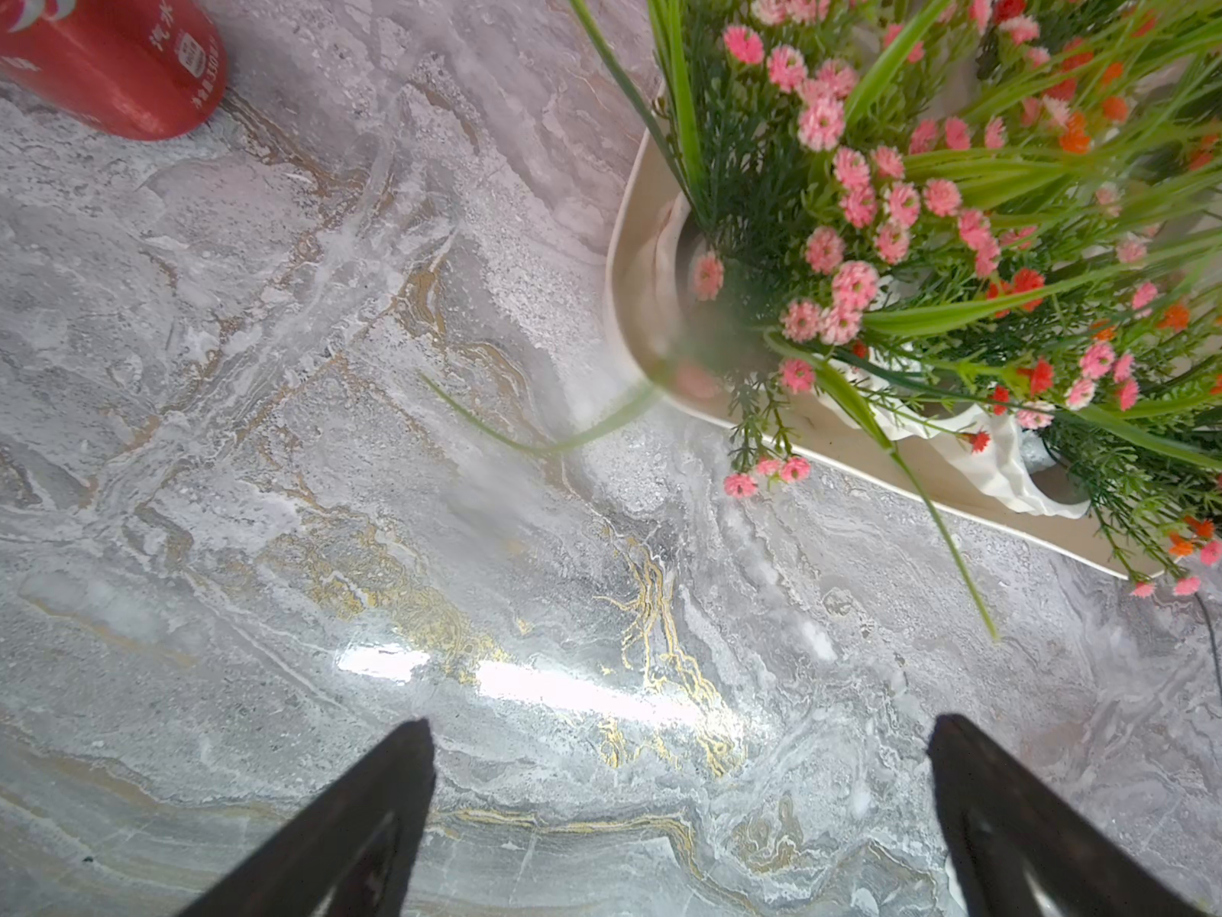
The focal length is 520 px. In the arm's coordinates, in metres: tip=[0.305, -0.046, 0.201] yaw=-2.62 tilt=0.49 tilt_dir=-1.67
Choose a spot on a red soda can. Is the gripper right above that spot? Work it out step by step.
Red soda can: pixel (108, 64)
Spot straight below the gripper: (581, 525)
Offset right in the picture ≈ -0.154 m
Offset up in the picture ≈ 0.165 m
Picture right, in the arm's axes = (cos(yaw), sin(yaw)) = (cos(-2.62), sin(-2.62)) = (-0.867, -0.498)
Picture up, in the arm's axes = (-sin(yaw), cos(yaw)) = (0.498, -0.867)
Move = offset right · picture right + offset up · picture up = -0.154 · (-0.867, -0.498) + 0.165 · (0.498, -0.867) = (0.216, -0.066) m
Goal = tip + move = (0.305, -0.046) + (0.216, -0.066) = (0.521, -0.112) m
Length of the move = √(0.216² + (-0.066)²) = 0.226 m
Lined up (within 0.02 m)? 0.226 ≥ 0.02, so no
